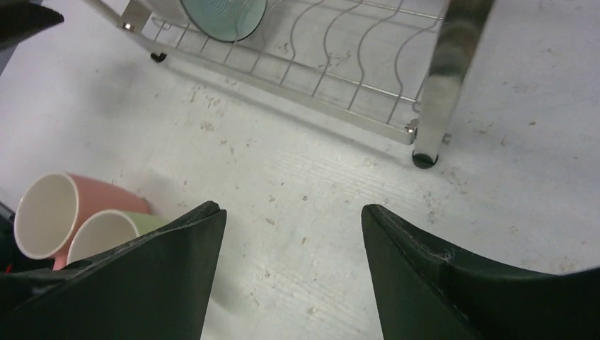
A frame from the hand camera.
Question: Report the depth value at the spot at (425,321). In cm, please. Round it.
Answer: It's 8 cm away.

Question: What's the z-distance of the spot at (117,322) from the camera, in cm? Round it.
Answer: About 6 cm.

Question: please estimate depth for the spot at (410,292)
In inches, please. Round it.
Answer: 4 in from the camera.

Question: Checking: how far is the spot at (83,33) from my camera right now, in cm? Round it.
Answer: 50 cm, roughly.

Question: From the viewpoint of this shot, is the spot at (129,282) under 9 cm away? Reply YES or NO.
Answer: YES

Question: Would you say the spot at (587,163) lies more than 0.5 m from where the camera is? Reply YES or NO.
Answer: NO

